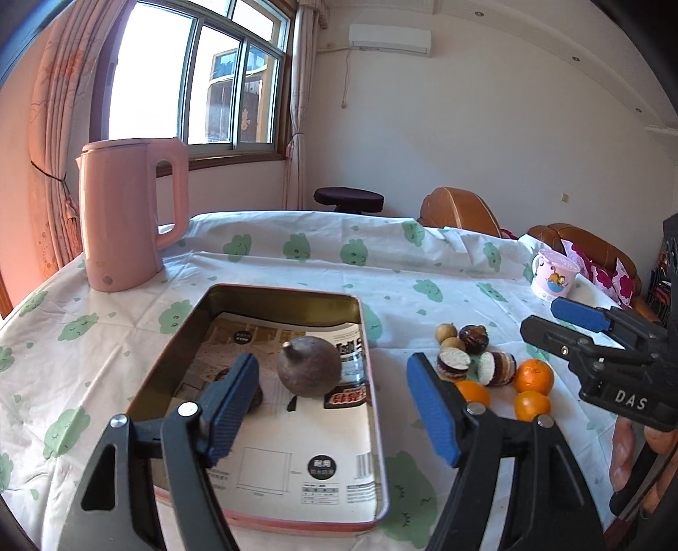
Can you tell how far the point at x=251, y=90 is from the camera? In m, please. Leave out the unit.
1.53
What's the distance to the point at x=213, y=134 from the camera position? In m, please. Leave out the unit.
1.35
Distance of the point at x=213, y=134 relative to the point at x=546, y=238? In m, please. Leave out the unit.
2.90
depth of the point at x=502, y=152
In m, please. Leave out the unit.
1.86
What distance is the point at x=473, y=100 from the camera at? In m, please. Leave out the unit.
1.70
